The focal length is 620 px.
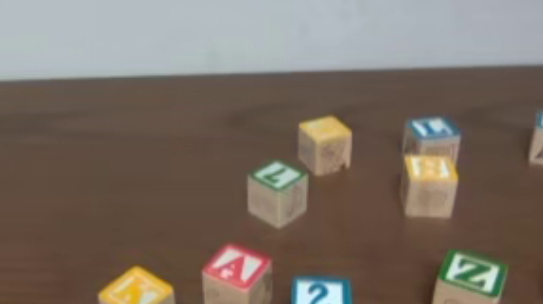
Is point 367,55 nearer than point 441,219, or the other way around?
point 441,219

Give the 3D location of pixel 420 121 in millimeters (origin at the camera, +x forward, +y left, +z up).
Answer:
(481, -109, 23)

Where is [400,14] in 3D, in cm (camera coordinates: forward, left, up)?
(61.4, -12.1, 13.3)

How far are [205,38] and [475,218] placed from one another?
12.46 inches

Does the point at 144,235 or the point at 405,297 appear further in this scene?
the point at 144,235

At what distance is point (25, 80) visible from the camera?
631 mm

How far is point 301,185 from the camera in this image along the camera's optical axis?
0.420m

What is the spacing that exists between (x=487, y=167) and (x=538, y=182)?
0.114 feet

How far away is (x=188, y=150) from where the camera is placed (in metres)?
0.506

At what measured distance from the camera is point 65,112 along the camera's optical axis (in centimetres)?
56.4

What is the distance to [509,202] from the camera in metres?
0.448

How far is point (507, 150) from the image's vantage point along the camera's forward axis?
19.92 inches

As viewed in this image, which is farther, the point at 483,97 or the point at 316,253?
the point at 483,97

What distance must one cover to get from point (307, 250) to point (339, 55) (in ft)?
0.933

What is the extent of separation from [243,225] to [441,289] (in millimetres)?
137

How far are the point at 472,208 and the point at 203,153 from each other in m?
0.203

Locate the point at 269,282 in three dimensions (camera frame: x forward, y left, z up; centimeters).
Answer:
(35.3, 0.2, -7.3)

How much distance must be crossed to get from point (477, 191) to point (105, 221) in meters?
0.263

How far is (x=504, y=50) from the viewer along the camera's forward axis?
2.090 feet

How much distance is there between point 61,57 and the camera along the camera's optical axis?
2.046ft

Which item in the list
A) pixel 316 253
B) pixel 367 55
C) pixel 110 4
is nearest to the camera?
pixel 316 253

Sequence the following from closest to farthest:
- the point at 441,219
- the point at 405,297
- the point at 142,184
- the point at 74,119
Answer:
the point at 405,297 → the point at 441,219 → the point at 142,184 → the point at 74,119

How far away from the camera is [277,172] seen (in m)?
0.423
